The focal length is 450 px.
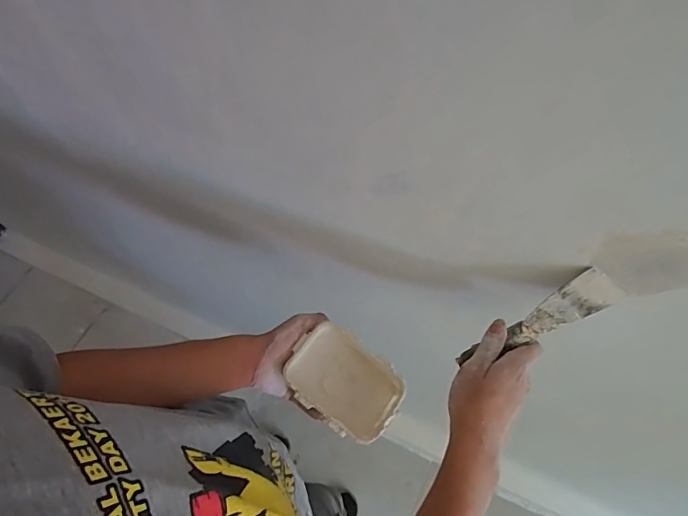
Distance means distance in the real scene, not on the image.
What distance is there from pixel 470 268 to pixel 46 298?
157.8 centimetres

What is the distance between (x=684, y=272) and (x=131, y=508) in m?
0.428

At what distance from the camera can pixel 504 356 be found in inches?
18.37

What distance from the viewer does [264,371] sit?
1.786ft

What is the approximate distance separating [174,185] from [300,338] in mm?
274

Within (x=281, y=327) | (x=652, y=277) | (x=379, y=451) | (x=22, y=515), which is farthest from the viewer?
(x=379, y=451)

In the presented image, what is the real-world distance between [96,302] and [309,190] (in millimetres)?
1373

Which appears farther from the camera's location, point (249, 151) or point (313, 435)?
point (313, 435)

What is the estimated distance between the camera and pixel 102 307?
1.565 m

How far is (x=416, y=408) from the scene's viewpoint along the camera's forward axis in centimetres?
143.4

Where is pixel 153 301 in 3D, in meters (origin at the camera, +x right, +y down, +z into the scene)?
(-0.663, 0.152, 1.554)

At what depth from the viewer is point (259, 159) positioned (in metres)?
0.482

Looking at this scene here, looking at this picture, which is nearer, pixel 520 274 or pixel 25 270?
pixel 520 274

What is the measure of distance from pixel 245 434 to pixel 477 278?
29.7cm

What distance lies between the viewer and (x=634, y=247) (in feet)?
1.172

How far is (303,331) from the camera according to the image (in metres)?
0.563

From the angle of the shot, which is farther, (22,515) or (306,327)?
(306,327)

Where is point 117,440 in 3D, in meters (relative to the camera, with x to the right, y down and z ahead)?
(-0.143, 0.115, 0.280)

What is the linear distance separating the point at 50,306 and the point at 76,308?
0.288 feet

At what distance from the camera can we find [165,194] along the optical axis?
66.7 cm

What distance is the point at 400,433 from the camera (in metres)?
1.425

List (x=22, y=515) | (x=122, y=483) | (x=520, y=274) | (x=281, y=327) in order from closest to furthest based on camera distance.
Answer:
(x=22, y=515) → (x=122, y=483) → (x=520, y=274) → (x=281, y=327)

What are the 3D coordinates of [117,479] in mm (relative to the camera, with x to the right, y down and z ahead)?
(-130, 127, 256)
